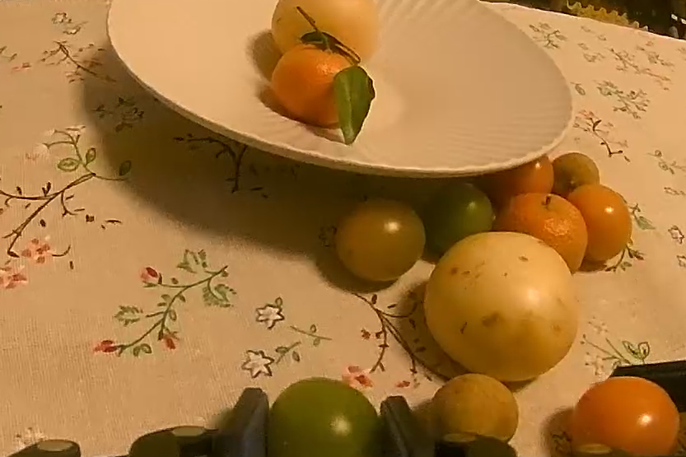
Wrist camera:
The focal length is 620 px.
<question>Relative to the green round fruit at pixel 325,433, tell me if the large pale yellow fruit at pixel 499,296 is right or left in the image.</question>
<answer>Right</answer>
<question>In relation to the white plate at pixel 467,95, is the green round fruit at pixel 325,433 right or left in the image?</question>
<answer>Left</answer>
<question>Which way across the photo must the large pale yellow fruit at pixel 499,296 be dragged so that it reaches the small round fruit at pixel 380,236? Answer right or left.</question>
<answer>Left</answer>
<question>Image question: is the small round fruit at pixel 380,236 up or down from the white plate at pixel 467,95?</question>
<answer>Down</answer>
